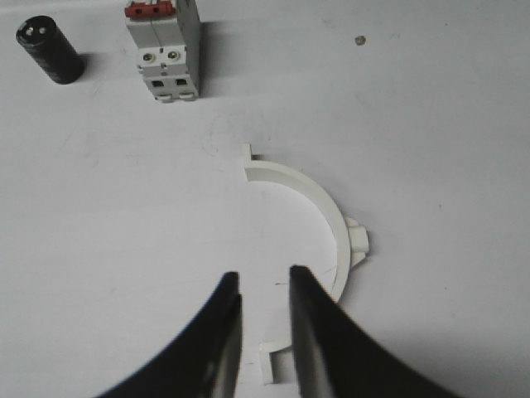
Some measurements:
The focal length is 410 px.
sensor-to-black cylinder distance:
30.2 centimeters.
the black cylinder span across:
2.8 centimeters.
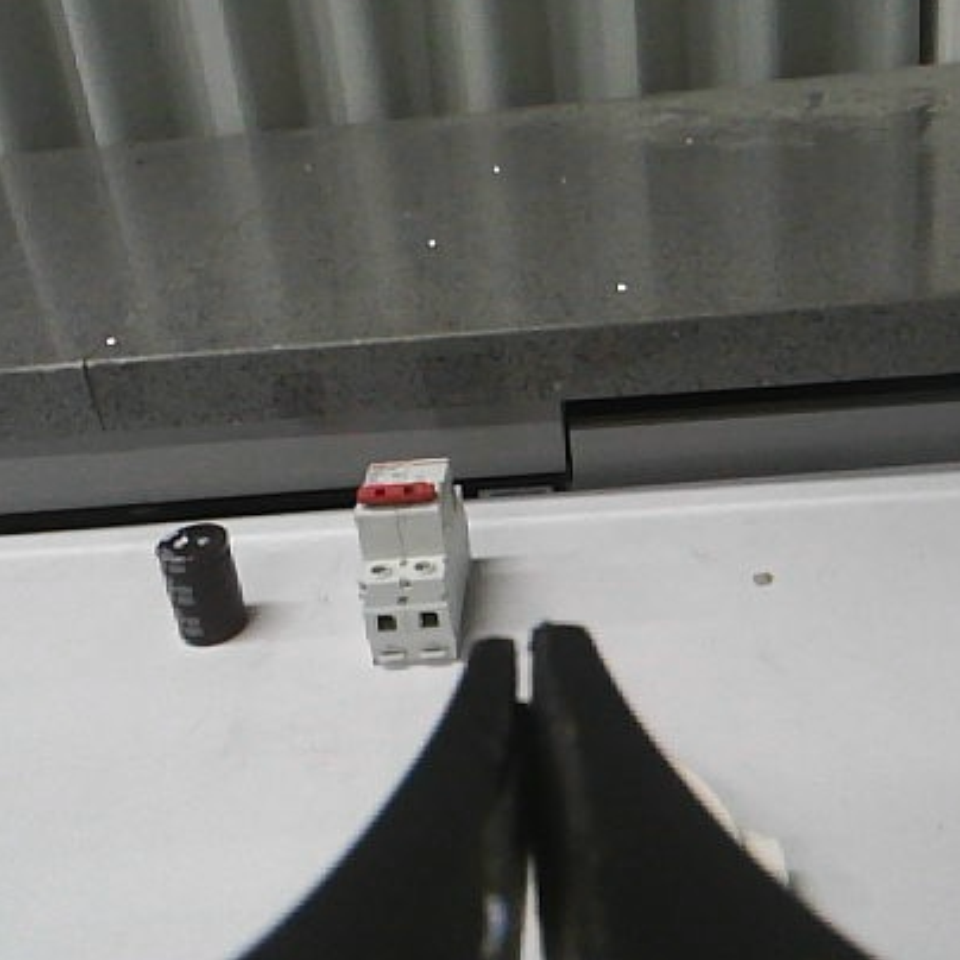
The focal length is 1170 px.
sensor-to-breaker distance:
47.4 centimeters.
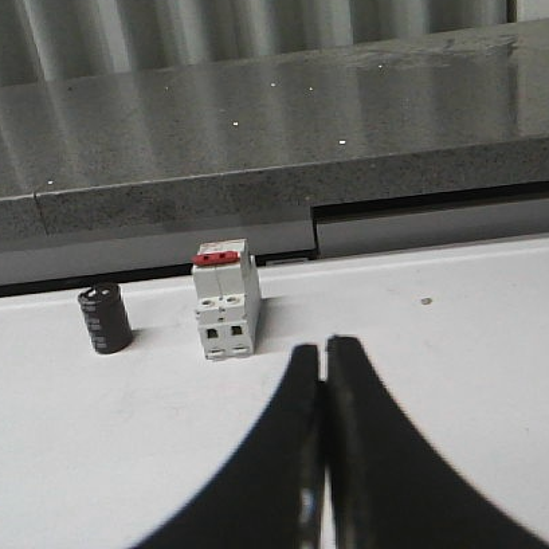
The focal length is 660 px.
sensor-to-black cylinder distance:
48.8 centimeters.
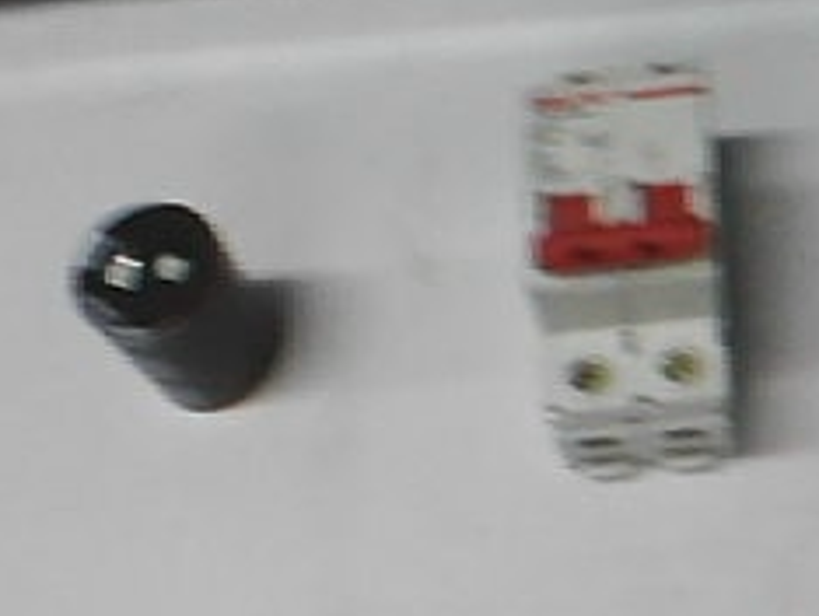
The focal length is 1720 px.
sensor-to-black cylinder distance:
34.0 centimeters.
